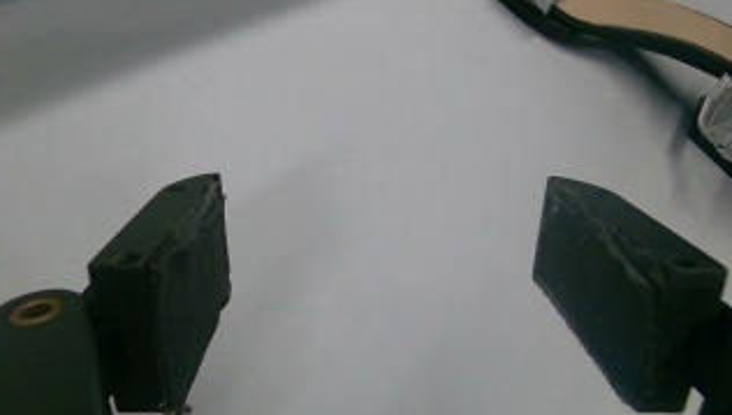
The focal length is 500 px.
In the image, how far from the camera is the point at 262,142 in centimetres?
17.7

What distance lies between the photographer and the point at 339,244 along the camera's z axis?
0.563 feet

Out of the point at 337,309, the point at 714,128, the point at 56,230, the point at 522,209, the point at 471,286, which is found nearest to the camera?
the point at 56,230

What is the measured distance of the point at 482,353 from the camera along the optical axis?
0.176 m

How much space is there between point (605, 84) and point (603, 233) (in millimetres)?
239

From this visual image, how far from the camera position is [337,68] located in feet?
0.684

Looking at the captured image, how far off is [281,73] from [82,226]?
9.3cm

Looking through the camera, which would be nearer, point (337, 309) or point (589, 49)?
point (337, 309)

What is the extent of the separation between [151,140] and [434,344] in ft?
0.376

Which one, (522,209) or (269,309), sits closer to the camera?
(269,309)

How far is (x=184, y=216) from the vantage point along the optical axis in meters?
0.083

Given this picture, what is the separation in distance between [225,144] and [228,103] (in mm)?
18

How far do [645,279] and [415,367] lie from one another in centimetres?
10.0

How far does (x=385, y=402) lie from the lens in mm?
153

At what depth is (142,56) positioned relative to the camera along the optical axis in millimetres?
172

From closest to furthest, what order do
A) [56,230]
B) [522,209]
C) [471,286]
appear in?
[56,230]
[471,286]
[522,209]

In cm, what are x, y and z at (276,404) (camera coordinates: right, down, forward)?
(-2.5, 5.6, 14.0)

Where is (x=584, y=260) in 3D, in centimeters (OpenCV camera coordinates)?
(3.9, 1.0, 9.1)

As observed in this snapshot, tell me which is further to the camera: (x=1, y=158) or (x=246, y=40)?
(x=246, y=40)

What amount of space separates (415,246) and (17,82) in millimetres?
139

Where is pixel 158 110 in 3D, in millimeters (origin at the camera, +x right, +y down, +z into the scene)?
(-69, -32, 166)

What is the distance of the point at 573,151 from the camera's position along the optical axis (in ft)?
0.818

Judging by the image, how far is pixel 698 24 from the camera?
0.923 feet
